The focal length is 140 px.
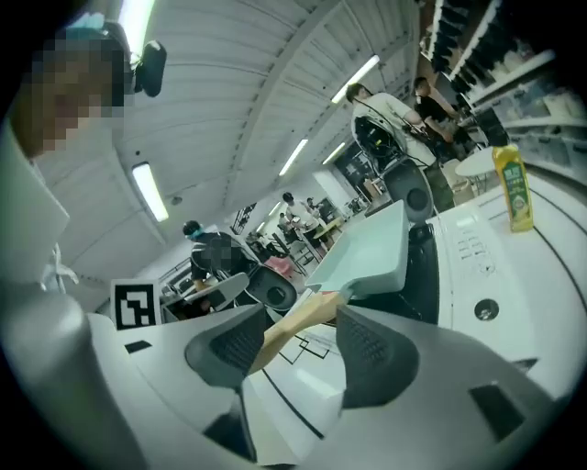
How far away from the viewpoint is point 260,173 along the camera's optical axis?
13.207 ft

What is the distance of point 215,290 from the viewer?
183 mm

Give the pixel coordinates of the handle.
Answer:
(296, 324)

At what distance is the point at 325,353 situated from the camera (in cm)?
24.5

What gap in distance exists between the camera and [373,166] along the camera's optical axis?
952 mm

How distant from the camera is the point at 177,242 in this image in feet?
10.559

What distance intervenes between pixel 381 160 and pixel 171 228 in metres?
4.437

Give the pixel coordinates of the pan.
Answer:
(372, 247)

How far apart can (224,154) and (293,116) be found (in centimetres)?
176.6

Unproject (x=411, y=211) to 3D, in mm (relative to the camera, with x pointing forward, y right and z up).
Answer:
(879, 883, 189)

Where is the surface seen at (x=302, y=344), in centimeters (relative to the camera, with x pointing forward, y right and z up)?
(31.5, 1.5, -29.1)

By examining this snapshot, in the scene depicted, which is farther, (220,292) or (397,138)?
(397,138)

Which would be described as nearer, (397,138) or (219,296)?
(219,296)

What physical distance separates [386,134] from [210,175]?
318.0 centimetres

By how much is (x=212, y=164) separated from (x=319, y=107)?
9.656ft

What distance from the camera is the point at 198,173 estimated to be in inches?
89.19

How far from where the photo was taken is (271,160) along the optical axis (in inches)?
149.87

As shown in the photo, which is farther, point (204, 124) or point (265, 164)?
point (265, 164)

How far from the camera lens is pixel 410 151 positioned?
721 mm
